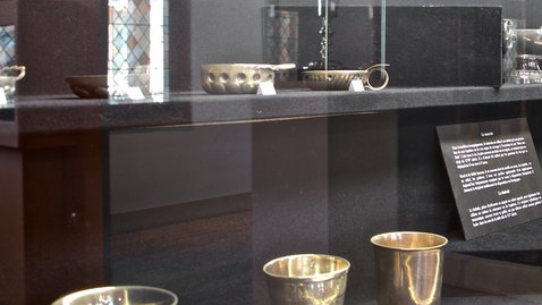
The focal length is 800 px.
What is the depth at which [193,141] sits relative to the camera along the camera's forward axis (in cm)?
47

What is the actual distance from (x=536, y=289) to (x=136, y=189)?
48 cm

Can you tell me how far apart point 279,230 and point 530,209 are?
15.7 inches

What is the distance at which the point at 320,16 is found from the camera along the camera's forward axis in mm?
619

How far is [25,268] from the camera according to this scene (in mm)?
409

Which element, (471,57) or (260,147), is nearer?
(260,147)

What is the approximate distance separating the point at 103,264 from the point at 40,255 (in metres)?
0.04

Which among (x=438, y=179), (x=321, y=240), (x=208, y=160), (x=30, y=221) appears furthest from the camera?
(x=438, y=179)

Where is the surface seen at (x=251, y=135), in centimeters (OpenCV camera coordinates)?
(-1, -1, 53)

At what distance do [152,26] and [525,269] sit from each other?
1.58 feet

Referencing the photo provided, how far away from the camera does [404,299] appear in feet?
2.24

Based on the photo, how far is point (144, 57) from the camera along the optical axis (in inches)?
17.8

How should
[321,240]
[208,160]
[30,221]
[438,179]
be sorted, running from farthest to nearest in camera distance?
[438,179] → [321,240] → [208,160] → [30,221]

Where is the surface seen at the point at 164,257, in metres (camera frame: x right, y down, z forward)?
(-0.06, 0.06, 0.46)

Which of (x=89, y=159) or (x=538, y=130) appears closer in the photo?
(x=89, y=159)

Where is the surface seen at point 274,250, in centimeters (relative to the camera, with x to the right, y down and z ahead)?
(0, 7, 58)

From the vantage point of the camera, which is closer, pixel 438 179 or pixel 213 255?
pixel 213 255

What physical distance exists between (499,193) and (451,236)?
110mm

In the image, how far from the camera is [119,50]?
44 centimetres

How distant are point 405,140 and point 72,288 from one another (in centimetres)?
39

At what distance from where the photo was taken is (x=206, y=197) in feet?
1.62

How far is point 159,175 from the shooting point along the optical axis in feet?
1.45

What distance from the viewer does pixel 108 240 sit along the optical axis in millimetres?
435
